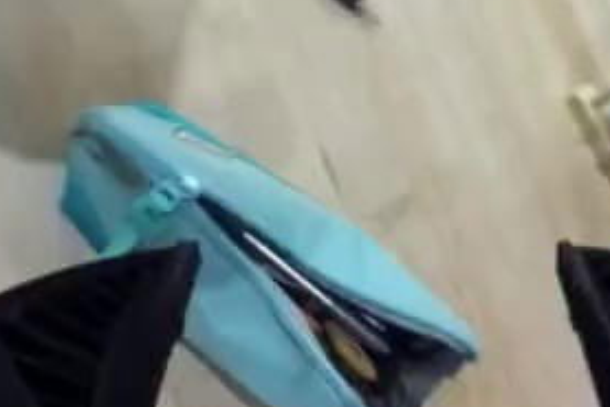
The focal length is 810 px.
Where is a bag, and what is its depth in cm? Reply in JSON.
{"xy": [234, 249], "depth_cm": 36.4}
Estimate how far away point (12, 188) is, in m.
0.41
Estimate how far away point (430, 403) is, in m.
0.48
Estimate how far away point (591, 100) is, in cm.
55.7
